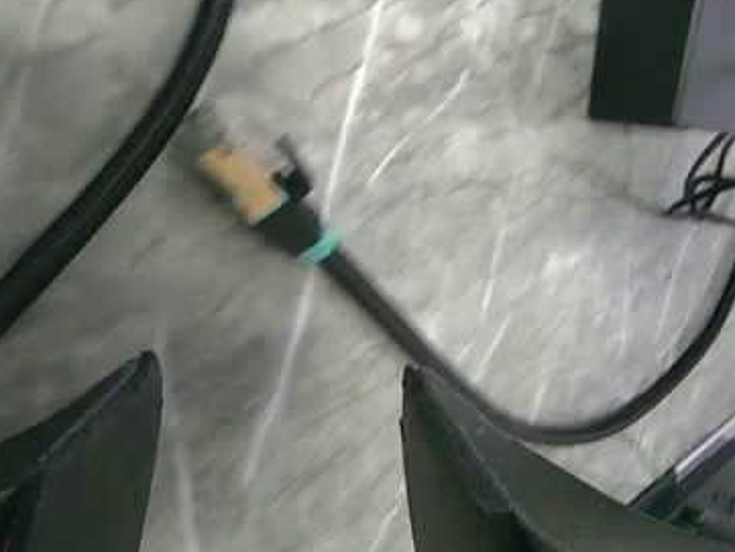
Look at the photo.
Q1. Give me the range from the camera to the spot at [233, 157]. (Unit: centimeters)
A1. 14.9 centimeters.

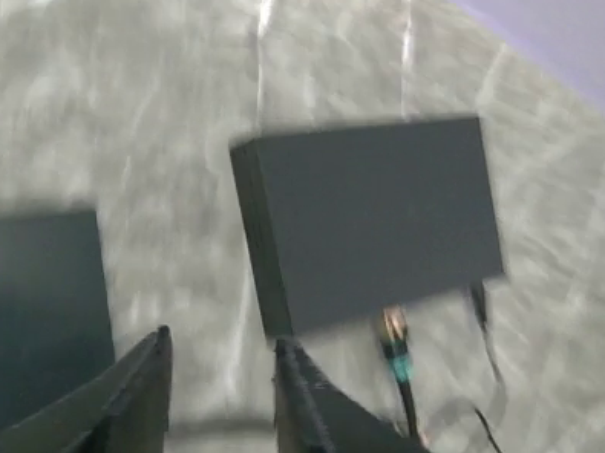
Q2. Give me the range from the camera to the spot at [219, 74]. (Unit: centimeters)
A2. 29.4 centimeters.

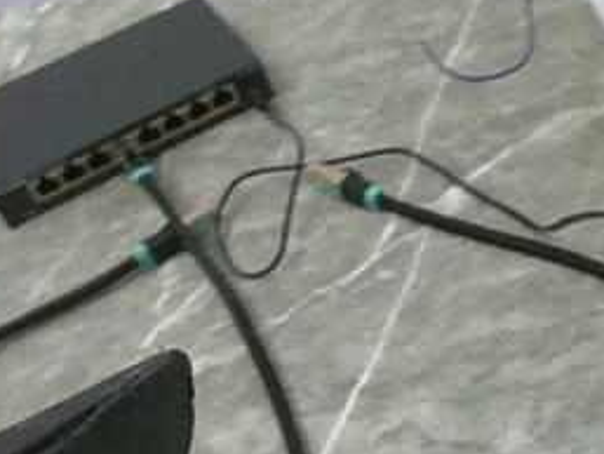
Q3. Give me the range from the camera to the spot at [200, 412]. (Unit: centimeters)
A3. 39.0 centimeters.

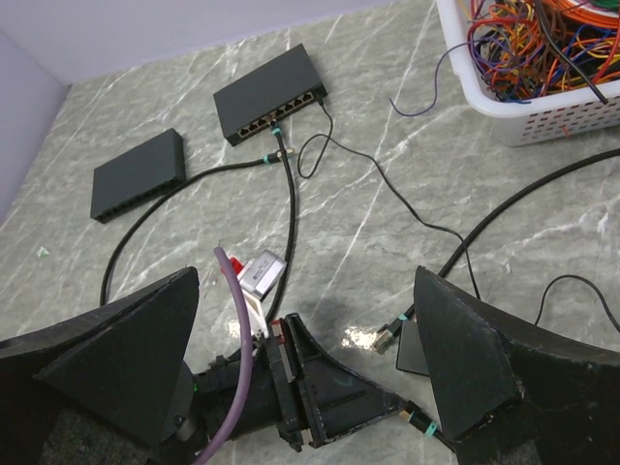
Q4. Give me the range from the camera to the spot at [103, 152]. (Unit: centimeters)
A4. 68.0 centimeters.

